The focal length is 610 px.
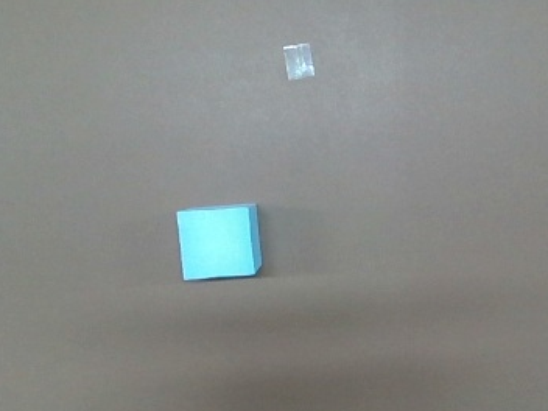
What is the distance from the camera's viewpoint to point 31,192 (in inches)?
23.75

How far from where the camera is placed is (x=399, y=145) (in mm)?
575

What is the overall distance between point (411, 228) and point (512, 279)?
0.113 m

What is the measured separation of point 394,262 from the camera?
22.98 inches

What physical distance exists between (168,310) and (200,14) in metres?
0.284

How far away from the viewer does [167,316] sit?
60.3 cm

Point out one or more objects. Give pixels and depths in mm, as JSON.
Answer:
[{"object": "small pale scrap", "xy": [299, 64], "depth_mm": 575}]

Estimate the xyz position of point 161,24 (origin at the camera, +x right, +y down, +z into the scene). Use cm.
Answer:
(-10.3, -16.7, 58.2)

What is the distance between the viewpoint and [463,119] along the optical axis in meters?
0.568

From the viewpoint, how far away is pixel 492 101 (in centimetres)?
56.4

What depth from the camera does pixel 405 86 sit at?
57.0cm

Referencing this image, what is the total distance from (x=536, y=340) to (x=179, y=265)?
36.3 centimetres

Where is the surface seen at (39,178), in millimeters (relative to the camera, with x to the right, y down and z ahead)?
(-224, -25, 602)

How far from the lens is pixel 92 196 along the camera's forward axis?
1.966 ft

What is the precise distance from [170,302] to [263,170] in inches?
6.32
